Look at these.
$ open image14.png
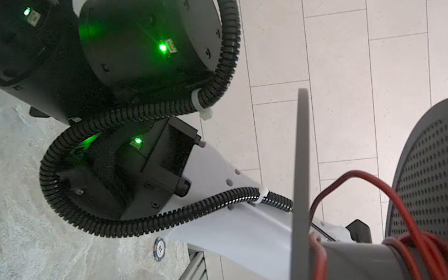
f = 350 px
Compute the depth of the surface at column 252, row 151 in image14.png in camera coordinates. 31.3 inches
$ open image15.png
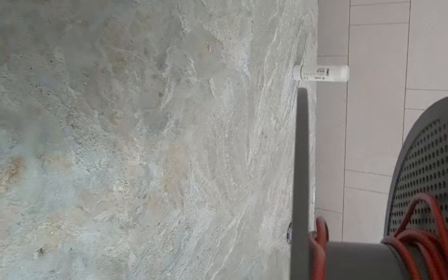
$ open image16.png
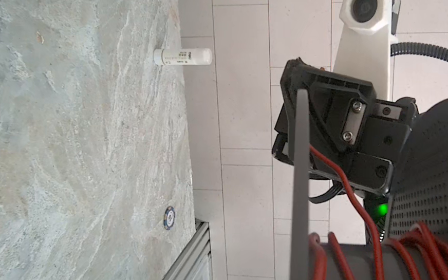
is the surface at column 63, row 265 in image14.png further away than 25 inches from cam no
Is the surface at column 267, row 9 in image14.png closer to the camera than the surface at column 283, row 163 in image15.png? no
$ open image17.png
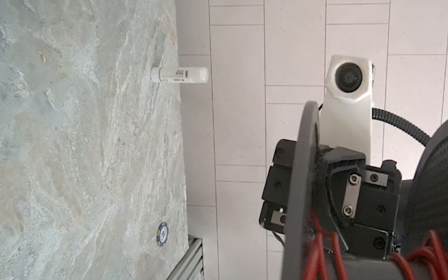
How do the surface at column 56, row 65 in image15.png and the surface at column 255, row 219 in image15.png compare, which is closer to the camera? the surface at column 56, row 65 in image15.png
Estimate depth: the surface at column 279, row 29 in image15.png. 20.8 inches
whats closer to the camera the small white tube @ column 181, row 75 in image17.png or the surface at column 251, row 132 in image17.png the small white tube @ column 181, row 75 in image17.png
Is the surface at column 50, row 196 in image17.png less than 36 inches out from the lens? yes
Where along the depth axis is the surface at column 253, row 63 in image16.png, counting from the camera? 29.6 inches
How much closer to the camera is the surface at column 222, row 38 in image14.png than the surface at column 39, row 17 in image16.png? 7.5 inches
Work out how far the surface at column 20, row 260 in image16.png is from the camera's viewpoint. 15.4 inches
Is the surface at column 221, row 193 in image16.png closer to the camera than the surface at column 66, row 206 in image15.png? no
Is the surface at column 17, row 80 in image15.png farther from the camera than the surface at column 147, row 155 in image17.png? no
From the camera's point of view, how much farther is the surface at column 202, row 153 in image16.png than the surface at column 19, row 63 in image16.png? 18.5 inches
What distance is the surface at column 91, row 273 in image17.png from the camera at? 19.9 inches
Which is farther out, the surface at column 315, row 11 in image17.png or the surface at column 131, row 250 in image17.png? the surface at column 315, row 11 in image17.png
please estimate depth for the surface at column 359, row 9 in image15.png 26.3 inches
